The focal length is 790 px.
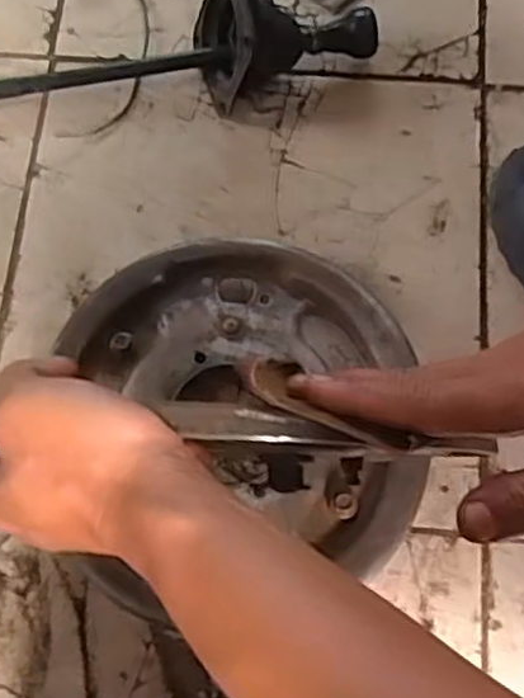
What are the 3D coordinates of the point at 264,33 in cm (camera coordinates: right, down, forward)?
(0.1, -26.6, 65.5)

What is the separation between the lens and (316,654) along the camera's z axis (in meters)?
0.230

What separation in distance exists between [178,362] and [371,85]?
317mm

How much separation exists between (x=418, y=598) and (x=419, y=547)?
1.44 inches

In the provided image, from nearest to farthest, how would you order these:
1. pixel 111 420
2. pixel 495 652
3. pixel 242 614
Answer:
pixel 242 614 < pixel 111 420 < pixel 495 652

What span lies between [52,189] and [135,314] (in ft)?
0.491

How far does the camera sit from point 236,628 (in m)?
0.245

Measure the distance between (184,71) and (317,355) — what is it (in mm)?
294

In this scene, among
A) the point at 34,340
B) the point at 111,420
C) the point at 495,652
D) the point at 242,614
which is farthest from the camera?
the point at 34,340

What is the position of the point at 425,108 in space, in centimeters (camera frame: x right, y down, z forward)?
(14.7, -21.8, 71.3)

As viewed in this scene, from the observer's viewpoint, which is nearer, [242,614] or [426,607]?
[242,614]

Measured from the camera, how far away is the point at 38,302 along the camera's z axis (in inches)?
26.09

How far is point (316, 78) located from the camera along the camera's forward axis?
72.5 centimetres

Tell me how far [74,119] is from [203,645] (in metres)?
0.569

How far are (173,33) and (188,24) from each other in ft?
0.055

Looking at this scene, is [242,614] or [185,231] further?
[185,231]

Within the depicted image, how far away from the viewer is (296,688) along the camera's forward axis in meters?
0.229

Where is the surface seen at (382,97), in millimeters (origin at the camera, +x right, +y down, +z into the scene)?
(109, -231, 718)

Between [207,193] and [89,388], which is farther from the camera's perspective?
[207,193]

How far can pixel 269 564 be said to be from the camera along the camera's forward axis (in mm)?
256

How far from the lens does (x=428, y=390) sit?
309mm

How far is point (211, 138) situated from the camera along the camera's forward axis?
70.6cm

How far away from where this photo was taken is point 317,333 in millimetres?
637
